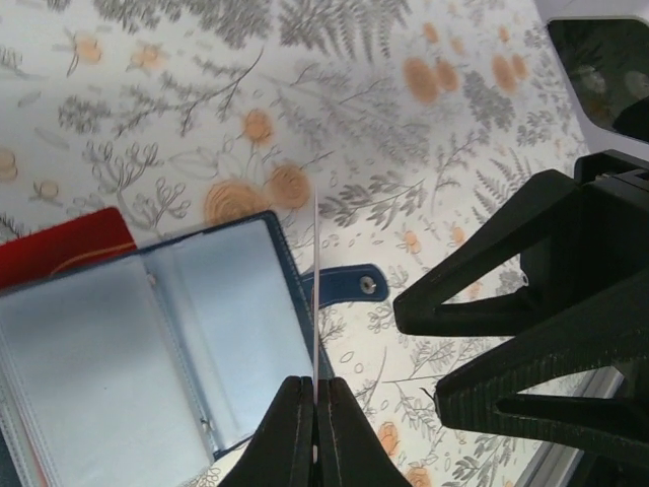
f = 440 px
1. Looking at this photo, is pixel (x=128, y=353) or pixel (x=448, y=68) farther from where the picture was taken?
Pixel (x=448, y=68)
2. Is pixel (x=558, y=358) less than 250 millimetres away from where the picture was taken?
Yes
3. Using depth, how far is pixel (x=448, y=68) from pixel (x=423, y=315), in millimeters? Roughly is fine. Write numbers in words.
Three hundred three millimetres
4. Work out how far pixel (x=288, y=465) is from the camera's viewpoint. Answer in millimeters. Roughly is fine. Write numbers in words.
Sixty-one millimetres
5. More than 70 millimetres between the camera and pixel (x=423, y=315)?
Yes
6. How far away does pixel (x=114, y=327) sit from the point where this was shot, in millimeters? Roughly is fine. Write numbers in words.
One hundred seventy-two millimetres
